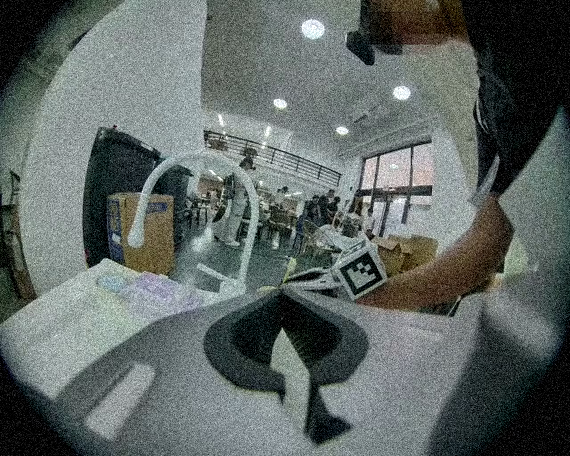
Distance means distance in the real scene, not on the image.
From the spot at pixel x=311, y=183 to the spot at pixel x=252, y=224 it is 22 ft.
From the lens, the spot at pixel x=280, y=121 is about 18 ft away.
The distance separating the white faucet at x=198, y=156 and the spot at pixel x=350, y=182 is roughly 24 ft.
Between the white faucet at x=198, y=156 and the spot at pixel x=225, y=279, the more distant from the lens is the spot at pixel x=225, y=279.
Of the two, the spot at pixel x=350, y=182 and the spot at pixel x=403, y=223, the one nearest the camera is the spot at pixel x=403, y=223.
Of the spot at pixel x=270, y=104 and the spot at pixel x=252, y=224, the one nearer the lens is the spot at pixel x=252, y=224.
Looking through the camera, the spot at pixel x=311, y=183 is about 21 ft away.
